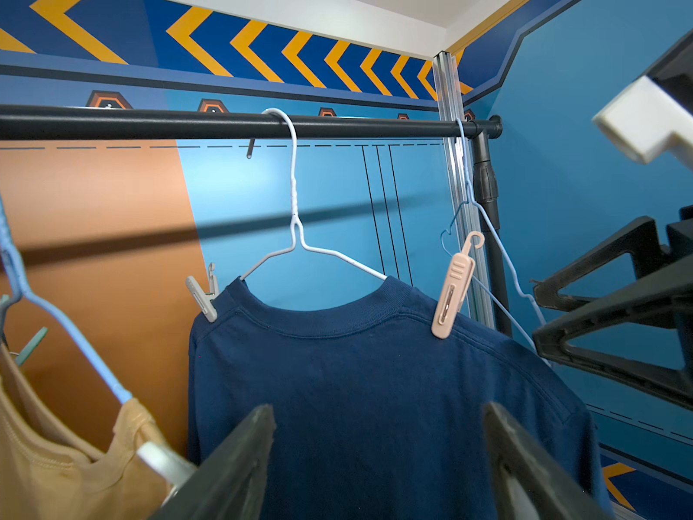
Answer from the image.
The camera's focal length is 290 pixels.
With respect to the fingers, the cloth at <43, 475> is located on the left.
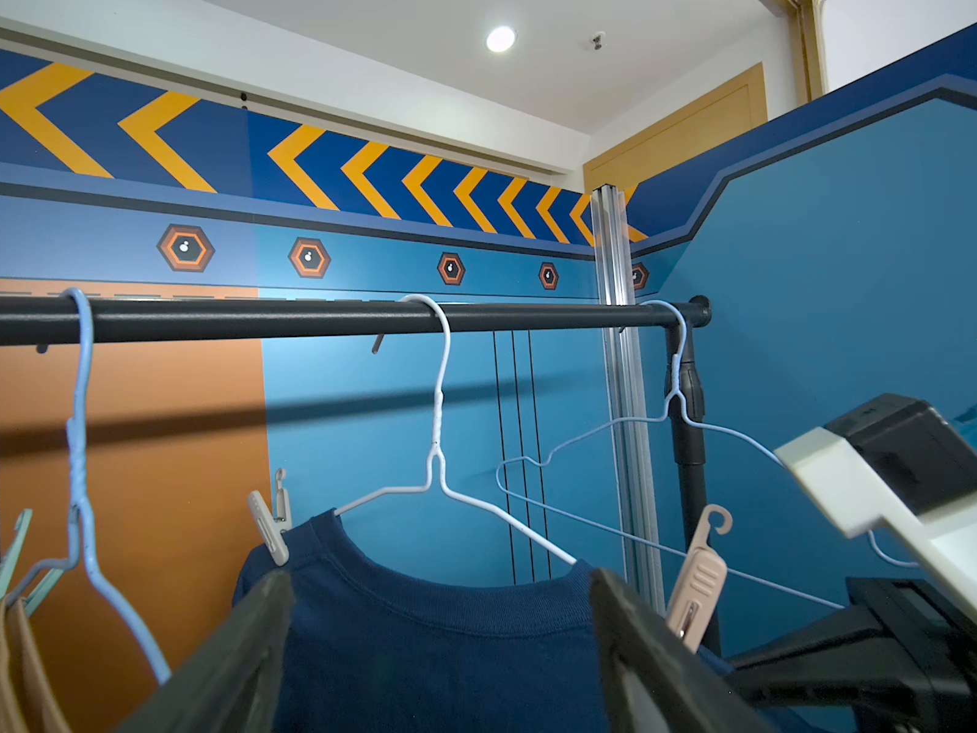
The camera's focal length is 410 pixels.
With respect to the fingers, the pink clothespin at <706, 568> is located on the right.
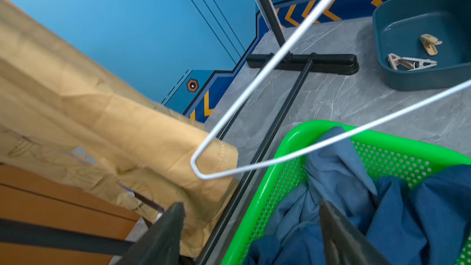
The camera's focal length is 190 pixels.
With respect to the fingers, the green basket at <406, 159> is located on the right.
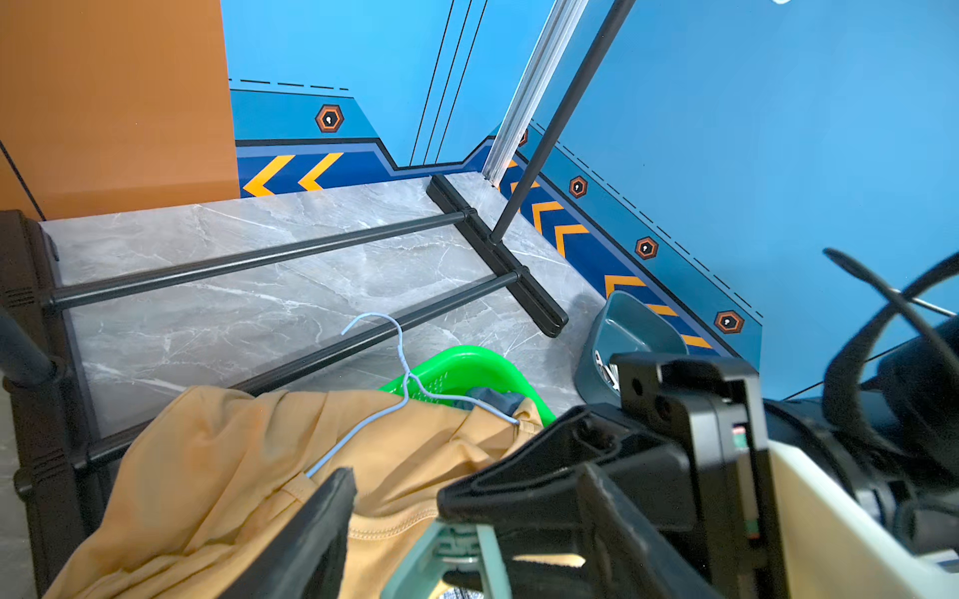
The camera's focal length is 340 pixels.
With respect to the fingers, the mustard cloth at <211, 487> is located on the left.
